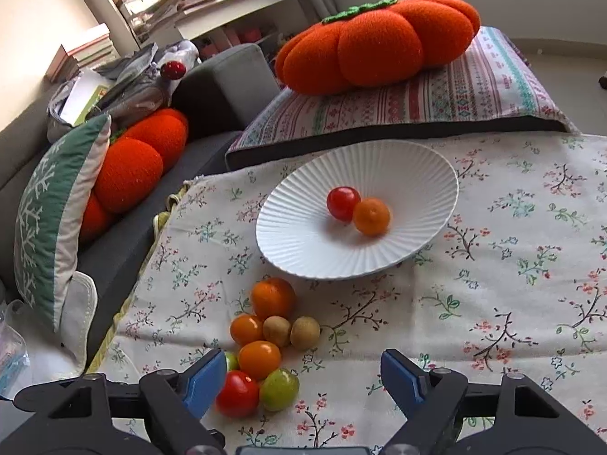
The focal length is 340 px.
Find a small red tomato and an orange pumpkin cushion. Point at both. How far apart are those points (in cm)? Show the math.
Small red tomato: pixel (342, 203), depth ≈ 35.0 cm
Orange pumpkin cushion: pixel (378, 42), depth ≈ 35.8 cm
Offset in the image plane ≈ 23.8 cm
Depth offset = 35.8 − 35.0 = 0.8 cm
Total distance = √(offset in the image plane² + depth offset²) = √(23.8² + 0.8²) = 23.8 cm
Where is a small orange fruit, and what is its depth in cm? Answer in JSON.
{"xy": [372, 216], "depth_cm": 32.4}
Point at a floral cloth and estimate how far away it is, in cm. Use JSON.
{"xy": [532, 264], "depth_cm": 24.3}
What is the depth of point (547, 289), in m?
0.222
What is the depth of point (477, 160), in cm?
35.5
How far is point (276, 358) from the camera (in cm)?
27.4
